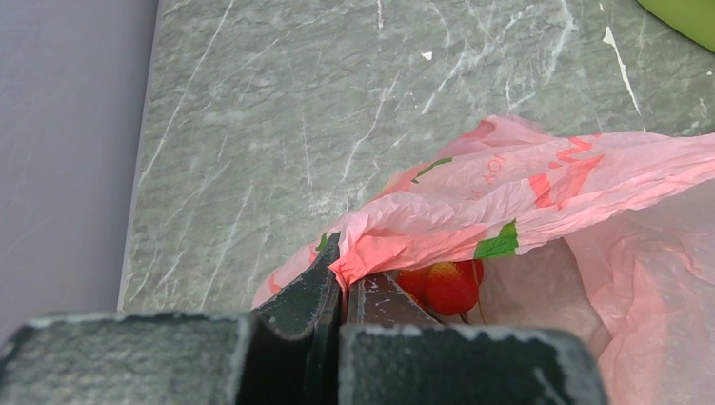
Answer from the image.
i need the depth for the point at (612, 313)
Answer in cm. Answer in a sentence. Its depth is about 29.1 cm.
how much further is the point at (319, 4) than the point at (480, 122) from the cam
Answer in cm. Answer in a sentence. I'd say 9.3 cm.
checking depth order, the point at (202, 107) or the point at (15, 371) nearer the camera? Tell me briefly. The point at (15, 371), I think.
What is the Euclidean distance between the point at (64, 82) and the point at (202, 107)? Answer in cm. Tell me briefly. Just about 13.1 cm.
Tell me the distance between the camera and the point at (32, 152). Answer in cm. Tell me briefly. Around 37.6 cm.
